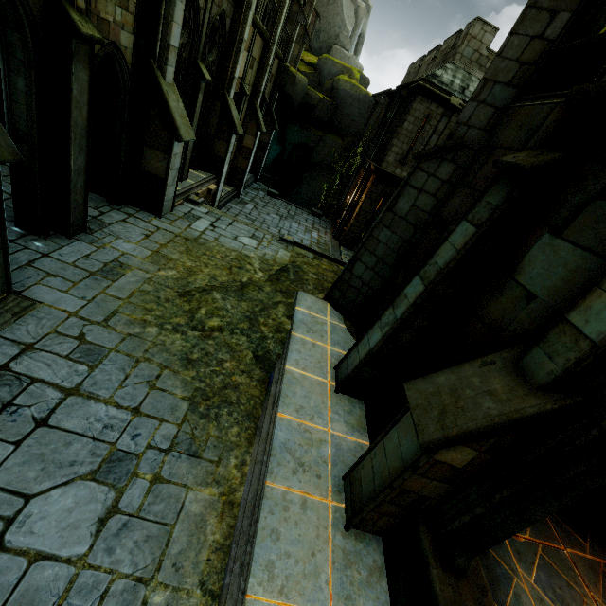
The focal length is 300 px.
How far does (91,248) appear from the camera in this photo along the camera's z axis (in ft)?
22.7

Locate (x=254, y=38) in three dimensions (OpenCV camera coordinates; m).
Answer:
(-2.34, -12.72, 14.56)

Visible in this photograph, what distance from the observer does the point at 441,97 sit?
15.6m

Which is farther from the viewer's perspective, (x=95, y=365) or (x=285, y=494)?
(x=95, y=365)

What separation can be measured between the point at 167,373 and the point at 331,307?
4814 millimetres

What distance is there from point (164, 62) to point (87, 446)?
872 cm

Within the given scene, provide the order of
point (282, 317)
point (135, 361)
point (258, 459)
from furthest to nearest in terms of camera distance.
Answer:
point (282, 317), point (135, 361), point (258, 459)

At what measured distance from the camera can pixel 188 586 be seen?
315 centimetres

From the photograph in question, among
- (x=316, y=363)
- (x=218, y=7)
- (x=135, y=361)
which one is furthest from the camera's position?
(x=218, y=7)

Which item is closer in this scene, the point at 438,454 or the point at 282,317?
the point at 438,454

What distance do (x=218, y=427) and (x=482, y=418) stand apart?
3.63m

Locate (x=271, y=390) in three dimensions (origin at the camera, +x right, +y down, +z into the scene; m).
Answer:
(-0.58, 1.61, 5.59)

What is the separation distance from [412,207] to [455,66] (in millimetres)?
14859

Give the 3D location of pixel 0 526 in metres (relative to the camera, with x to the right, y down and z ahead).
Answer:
(-2.96, 2.19, 2.97)

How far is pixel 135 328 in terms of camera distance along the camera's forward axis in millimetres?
5598

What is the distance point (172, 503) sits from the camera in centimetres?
368

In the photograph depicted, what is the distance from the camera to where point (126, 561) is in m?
3.12

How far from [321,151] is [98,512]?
99.3ft

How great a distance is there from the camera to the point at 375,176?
718 inches

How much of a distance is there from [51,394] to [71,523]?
1.73 m

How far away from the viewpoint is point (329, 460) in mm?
4652

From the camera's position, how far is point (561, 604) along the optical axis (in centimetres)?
369

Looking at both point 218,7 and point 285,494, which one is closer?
point 285,494
